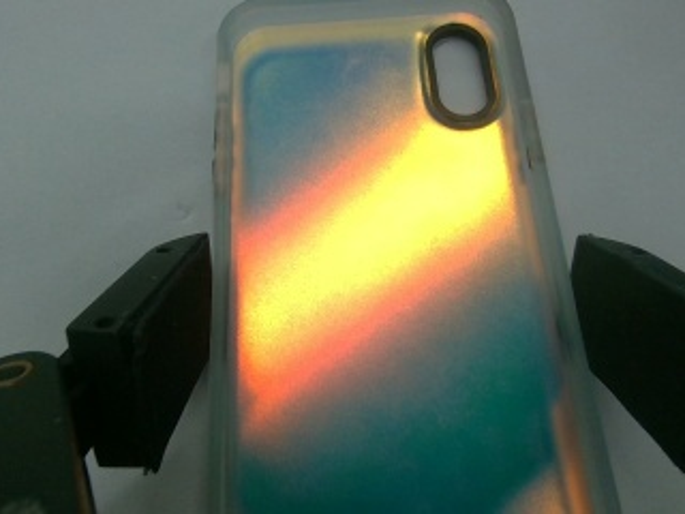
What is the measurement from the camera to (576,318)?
0.088 m

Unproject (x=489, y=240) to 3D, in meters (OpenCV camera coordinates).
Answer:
(0.029, -0.003, 0.093)

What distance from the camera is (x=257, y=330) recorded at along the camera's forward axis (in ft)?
0.289

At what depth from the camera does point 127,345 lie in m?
0.061

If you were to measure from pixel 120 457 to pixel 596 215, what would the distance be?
0.108 m

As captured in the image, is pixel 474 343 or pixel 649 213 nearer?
pixel 474 343

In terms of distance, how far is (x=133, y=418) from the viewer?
0.206 feet

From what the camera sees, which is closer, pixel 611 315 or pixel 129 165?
pixel 611 315

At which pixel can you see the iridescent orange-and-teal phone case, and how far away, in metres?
(386,279), 0.091 metres

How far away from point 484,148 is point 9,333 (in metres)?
0.111

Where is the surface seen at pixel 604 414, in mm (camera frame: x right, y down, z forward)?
(47, 28, 82)

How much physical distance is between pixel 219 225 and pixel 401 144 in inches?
1.67

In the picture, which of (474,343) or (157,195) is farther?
(157,195)

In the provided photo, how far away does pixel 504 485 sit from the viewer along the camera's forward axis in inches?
3.11

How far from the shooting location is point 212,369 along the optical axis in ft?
0.283

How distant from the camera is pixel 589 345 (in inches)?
3.32

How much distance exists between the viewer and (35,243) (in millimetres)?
108
